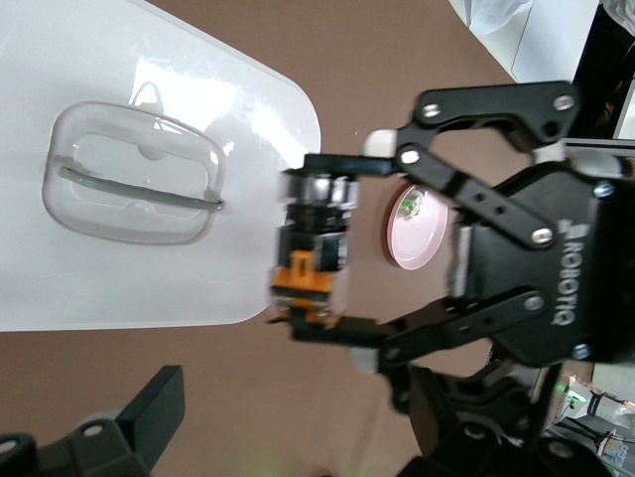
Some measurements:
Please determine how far apart pixel (431,58) and the spot at (310,261) are. Give it in millimetres. 672 millimetres
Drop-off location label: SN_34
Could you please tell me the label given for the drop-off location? SN_34
Camera distance of pixel (333,85) in millimetres? The camera is 565 millimetres from pixel (333,85).
For this image, is pixel (448,91) less than 300 millimetres away from the camera? (Y/N) Y
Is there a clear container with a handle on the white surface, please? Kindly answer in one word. Yes
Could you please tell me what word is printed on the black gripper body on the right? ROBOTIQ
How far does the spot at (310,261) lie from the point of view of this shot in millimetres? Around 152 millimetres.
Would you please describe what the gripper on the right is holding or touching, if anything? It is holding a small black and orange object with a shiny cylindrical part.
